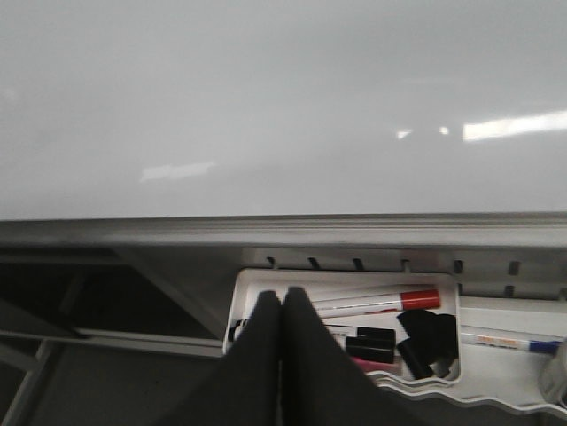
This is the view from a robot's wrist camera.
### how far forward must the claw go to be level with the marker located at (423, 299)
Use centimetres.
20.9 centimeters forward.

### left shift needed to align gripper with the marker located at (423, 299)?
No

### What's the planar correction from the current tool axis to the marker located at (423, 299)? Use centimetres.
11.6 centimeters right, then 12.9 centimeters down.

